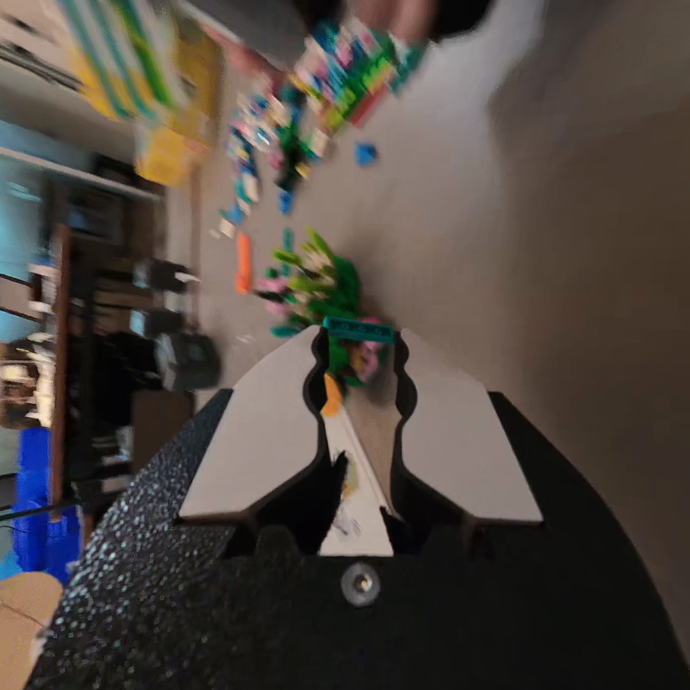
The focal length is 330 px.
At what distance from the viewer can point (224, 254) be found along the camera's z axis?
0.448 m

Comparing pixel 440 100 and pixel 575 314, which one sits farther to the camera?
pixel 440 100

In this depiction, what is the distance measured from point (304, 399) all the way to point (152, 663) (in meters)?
0.057

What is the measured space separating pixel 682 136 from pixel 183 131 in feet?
1.811

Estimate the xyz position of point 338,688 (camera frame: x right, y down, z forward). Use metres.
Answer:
(-0.001, 0.042, 0.038)

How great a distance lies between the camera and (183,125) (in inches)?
18.98

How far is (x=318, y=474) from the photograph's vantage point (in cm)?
7.0

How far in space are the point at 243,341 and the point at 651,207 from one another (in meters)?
0.361

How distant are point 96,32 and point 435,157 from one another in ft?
0.533

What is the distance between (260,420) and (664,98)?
0.612 ft

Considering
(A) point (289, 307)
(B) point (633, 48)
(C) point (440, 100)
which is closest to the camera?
(B) point (633, 48)

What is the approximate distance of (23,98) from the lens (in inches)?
137.78

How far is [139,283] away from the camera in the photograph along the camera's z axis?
0.570 m

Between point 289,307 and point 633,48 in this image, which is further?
point 289,307

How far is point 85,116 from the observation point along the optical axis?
3.751 m

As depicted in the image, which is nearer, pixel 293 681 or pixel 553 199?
pixel 293 681

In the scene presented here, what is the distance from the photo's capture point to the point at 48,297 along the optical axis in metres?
1.576

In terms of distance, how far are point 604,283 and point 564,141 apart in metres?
0.069

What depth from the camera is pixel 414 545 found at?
0.643 feet

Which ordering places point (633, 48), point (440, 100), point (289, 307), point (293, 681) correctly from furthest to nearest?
point (289, 307)
point (440, 100)
point (633, 48)
point (293, 681)

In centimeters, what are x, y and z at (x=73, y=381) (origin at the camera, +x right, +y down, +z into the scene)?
(-115.4, 15.8, 143.8)

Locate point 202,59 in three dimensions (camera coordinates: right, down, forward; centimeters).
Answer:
(-20.5, -41.1, 49.7)

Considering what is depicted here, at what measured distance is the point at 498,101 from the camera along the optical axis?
173 millimetres
